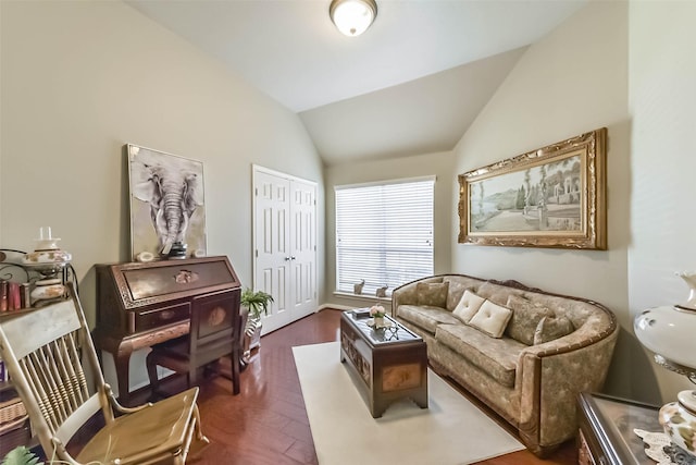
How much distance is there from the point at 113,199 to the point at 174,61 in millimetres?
1503

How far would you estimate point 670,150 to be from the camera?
1.82 metres

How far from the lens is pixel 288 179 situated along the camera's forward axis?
14.3ft

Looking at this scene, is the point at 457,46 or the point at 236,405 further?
the point at 457,46

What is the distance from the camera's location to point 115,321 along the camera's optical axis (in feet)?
6.95

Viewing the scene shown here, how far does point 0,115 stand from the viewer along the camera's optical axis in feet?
5.81

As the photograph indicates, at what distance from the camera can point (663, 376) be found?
187cm

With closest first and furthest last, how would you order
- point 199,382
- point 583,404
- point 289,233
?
point 583,404 < point 199,382 < point 289,233

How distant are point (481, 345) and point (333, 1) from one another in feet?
10.2

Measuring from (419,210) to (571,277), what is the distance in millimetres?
2352

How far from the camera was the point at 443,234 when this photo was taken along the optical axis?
4.44 meters

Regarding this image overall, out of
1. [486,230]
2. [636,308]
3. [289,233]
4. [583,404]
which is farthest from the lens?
[289,233]

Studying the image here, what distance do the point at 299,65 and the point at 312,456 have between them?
3651mm

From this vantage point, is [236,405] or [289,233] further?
[289,233]

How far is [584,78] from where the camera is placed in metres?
2.48

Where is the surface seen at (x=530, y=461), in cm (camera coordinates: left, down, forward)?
(-116, 145, 177)

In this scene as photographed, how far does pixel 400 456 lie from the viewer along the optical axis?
5.82ft

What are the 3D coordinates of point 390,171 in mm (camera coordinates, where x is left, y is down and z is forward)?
(-746, -1057, 4848)

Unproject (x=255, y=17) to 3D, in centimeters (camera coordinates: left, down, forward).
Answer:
(83, -191, 248)

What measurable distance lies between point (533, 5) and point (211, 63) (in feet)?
10.5

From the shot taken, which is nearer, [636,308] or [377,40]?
[636,308]

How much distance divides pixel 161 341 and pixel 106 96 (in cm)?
204

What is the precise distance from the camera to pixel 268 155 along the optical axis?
3.97m
